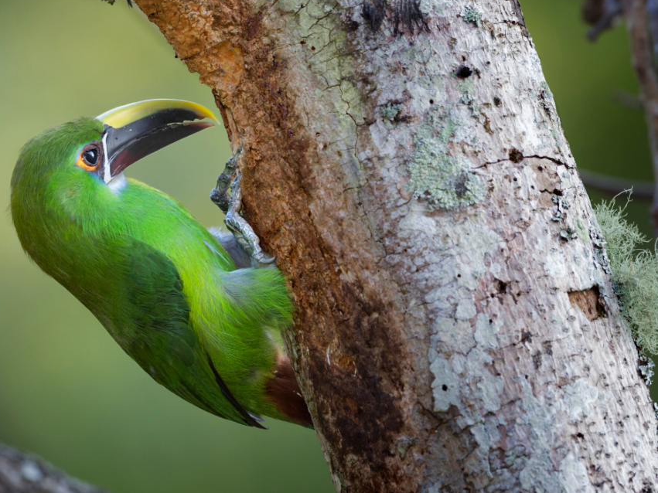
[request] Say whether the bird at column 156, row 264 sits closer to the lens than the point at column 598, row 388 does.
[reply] No
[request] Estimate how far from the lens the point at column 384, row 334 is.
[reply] It's 43.6 cm away.
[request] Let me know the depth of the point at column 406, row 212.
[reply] Depth: 43.3 cm.
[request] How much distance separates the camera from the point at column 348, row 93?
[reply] 44.1 cm, roughly.
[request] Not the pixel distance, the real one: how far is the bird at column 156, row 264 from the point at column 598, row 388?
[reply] I get 24.9 cm.
